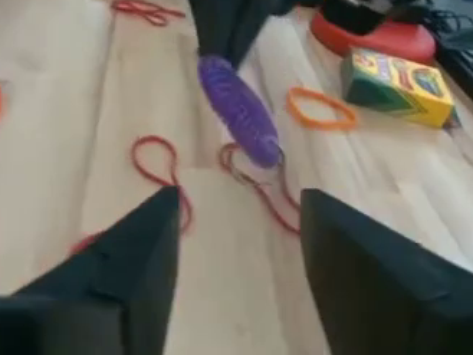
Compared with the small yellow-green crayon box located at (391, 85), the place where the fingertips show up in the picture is lower.
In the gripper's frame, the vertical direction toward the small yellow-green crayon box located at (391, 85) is down.
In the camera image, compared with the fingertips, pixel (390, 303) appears lower.
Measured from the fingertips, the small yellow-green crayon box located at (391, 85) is 36.4 cm away.
